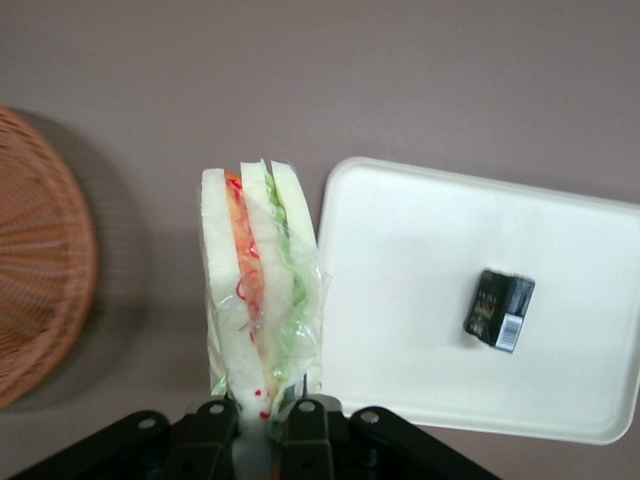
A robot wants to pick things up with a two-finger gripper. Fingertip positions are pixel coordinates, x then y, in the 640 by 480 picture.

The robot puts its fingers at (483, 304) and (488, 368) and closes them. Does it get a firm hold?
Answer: No

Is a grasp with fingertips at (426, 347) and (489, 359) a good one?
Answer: No

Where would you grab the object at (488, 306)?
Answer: [[480, 348], [509, 265]]

